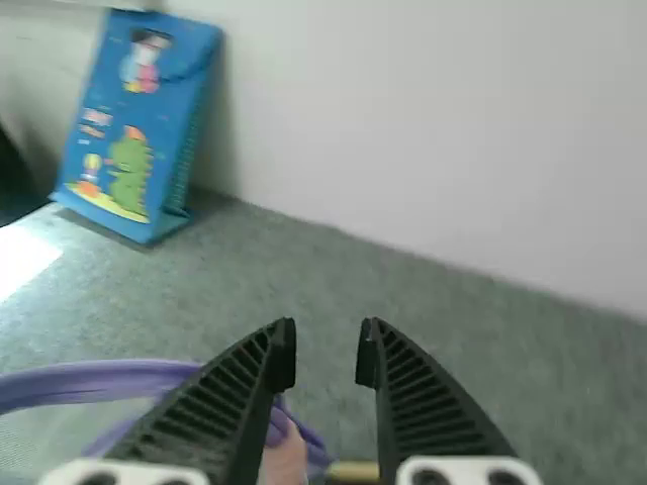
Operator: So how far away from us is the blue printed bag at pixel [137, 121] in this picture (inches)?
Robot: 21.5 inches
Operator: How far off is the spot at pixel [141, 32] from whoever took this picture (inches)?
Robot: 21.4 inches
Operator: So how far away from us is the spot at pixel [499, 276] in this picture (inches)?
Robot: 18.7 inches
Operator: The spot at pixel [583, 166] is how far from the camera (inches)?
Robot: 15.5 inches
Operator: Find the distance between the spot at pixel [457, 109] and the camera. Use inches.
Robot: 16.4 inches
